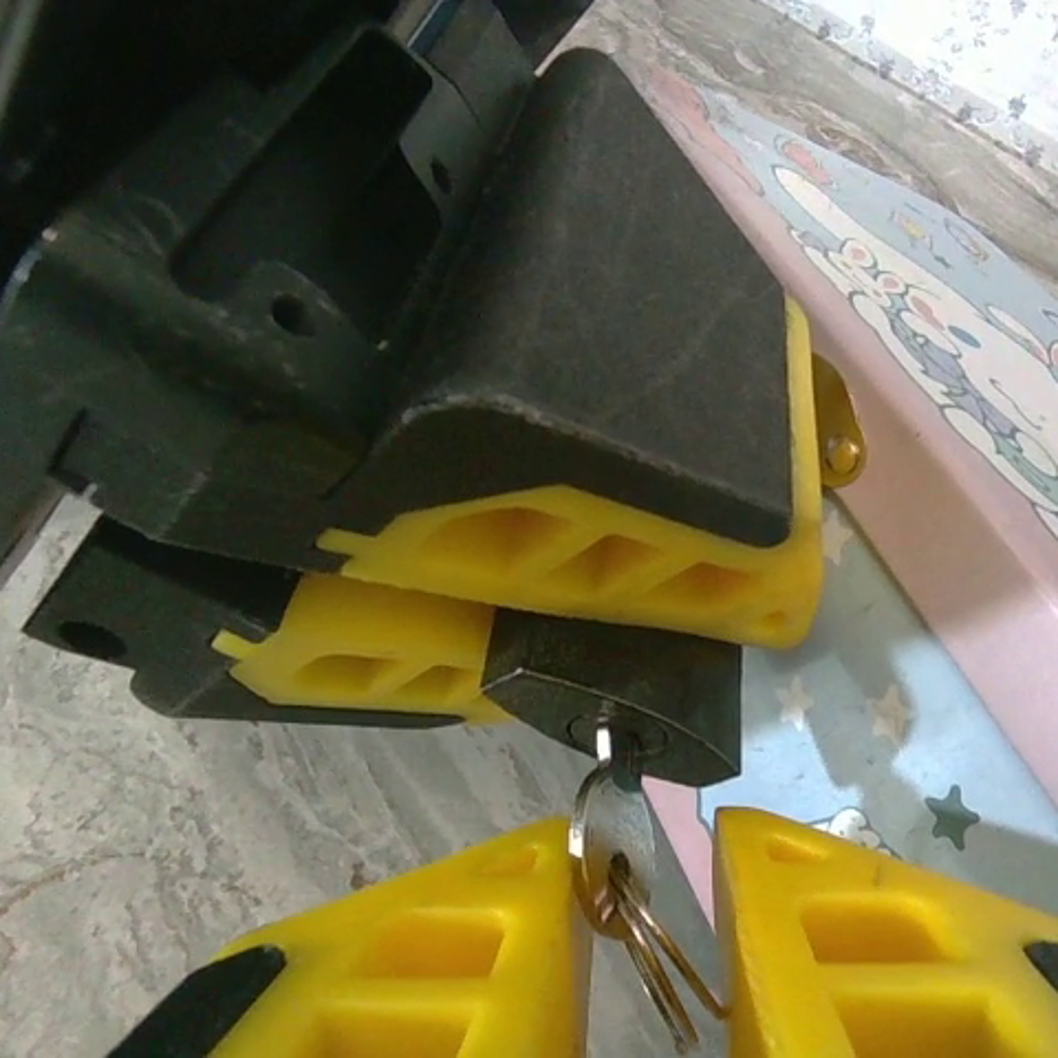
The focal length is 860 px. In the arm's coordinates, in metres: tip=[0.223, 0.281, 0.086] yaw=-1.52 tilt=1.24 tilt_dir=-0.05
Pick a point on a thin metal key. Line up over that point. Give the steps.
Thin metal key: pixel (611, 825)
Going straight down, the gripper lands at: (656, 855)
Offset right in the picture ≈ -0.006 m
Offset up in the picture ≈ -0.002 m
Picture right, in the arm's axes = (cos(yaw), sin(yaw)) = (cos(-1.52), sin(-1.52)) = (0.051, -0.999)
Picture up, in the arm's axes = (-sin(yaw), cos(yaw)) = (0.999, 0.051)
Move = offset right · picture right + offset up · picture up = -0.006 · (0.051, -0.999) + (-0.002) · (0.999, 0.051) = (-0.002, 0.006) m
New position = tip + move = (0.223, 0.281) + (-0.002, 0.006) = (0.221, 0.287) m
Distance to move = √((-0.002)² + 0.006²) = 0.006 m
Lined up before moving (within 0.02 m)? 0.006 < 0.02, so yes
